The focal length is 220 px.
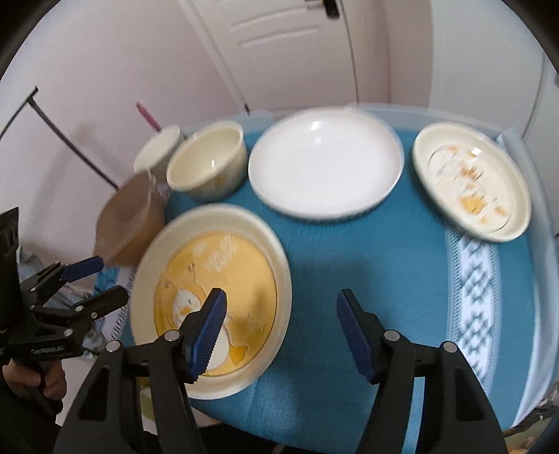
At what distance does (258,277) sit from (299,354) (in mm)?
88

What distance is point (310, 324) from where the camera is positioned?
0.615ft

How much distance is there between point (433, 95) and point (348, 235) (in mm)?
418

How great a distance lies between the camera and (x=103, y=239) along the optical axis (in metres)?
0.277

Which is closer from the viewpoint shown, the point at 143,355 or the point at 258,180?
the point at 143,355

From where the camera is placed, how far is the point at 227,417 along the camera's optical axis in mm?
160

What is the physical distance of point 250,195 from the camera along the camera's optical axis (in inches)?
10.74

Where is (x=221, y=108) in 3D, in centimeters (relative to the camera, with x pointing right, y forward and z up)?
(-39.2, 119.9, 85.1)

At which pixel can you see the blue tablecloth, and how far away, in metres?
(367, 251), 0.201 metres

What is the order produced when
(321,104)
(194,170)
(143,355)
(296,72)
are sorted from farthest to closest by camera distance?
1. (321,104)
2. (296,72)
3. (194,170)
4. (143,355)

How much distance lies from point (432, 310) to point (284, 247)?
16.6 cm

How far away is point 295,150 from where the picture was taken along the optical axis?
0.888 ft

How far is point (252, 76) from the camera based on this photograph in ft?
3.516

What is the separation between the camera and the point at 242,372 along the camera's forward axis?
171 mm

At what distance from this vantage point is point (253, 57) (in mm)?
935

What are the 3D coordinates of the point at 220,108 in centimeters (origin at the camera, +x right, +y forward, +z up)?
(-39.5, 119.4, 84.8)

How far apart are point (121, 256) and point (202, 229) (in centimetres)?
12.4

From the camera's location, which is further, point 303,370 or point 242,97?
point 242,97
